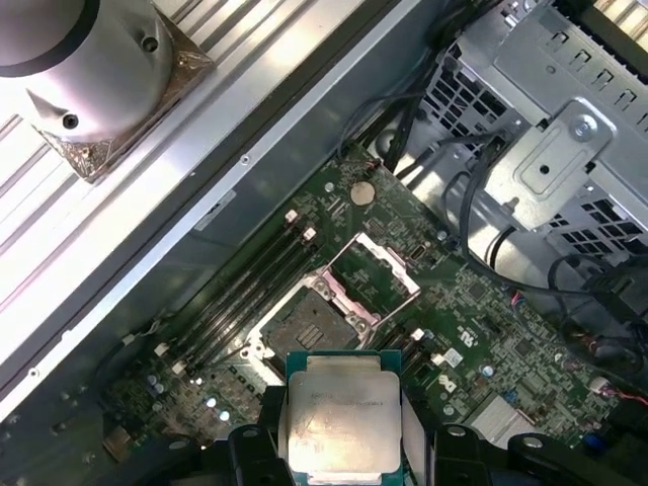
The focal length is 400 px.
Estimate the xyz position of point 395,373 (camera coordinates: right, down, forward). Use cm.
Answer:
(3.0, 5.0, 16.1)

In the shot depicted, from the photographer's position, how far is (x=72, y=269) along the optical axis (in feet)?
1.187

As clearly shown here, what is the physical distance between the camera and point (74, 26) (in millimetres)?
266

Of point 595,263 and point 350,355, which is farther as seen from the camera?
point 595,263

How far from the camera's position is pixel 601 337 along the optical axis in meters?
0.309

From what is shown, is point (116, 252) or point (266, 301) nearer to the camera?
point (116, 252)

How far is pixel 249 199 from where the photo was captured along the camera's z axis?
0.261 meters

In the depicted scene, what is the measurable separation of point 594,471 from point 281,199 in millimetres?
268

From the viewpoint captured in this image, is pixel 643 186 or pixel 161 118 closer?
pixel 643 186

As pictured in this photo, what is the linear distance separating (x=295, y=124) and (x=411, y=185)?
0.181 m

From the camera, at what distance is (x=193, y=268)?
28.7cm

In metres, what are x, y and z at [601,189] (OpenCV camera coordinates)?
(0.178, -0.037, 0.252)

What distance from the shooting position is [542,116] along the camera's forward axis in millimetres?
255

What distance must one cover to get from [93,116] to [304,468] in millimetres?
319

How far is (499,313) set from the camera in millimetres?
325

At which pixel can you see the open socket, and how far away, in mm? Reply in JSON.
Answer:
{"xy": [313, 324], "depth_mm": 325}

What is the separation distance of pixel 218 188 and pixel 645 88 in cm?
27.0

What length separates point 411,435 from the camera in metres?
0.134
